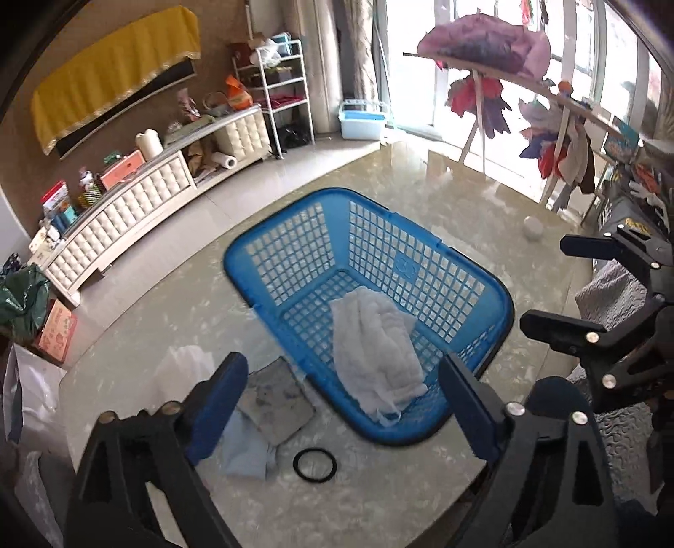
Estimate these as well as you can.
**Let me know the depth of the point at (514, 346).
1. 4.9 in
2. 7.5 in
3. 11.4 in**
3

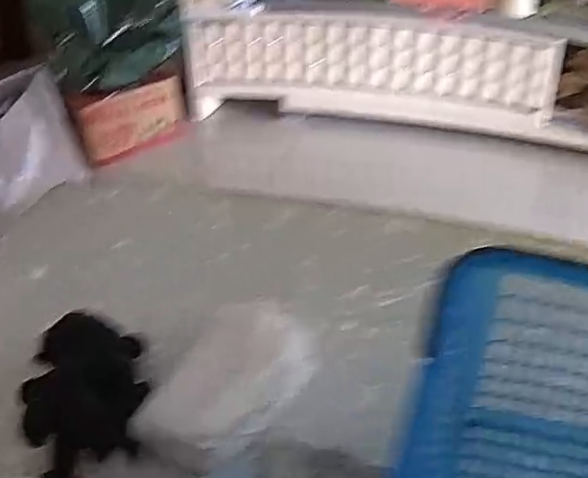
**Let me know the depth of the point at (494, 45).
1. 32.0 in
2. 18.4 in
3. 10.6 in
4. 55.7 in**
4

